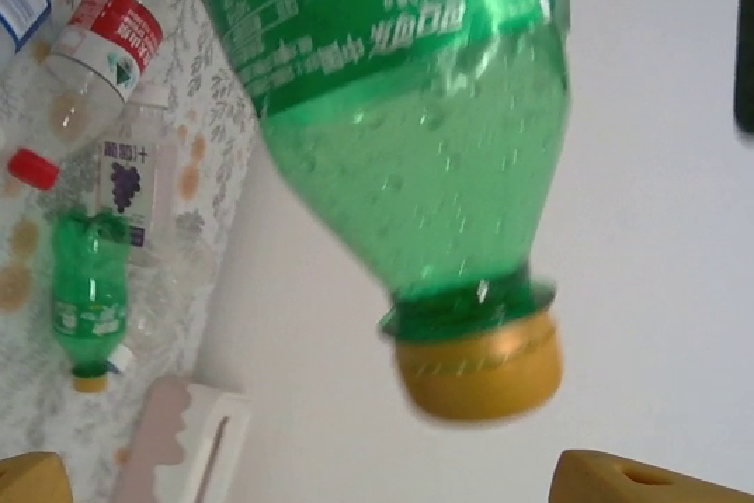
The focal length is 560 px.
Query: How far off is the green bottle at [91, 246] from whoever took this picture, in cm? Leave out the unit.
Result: 44.5
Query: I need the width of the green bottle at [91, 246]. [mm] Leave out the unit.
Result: 59
